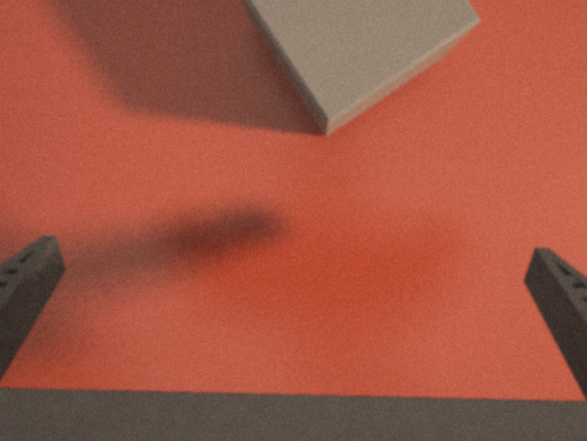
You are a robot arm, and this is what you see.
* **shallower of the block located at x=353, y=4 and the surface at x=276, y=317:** the block located at x=353, y=4
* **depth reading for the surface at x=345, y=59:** 5 inches
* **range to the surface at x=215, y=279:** 7 inches
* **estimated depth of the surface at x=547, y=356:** 6 inches
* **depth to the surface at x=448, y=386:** 6 inches
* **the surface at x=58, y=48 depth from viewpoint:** 6 inches
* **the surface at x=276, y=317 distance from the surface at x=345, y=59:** 3 inches
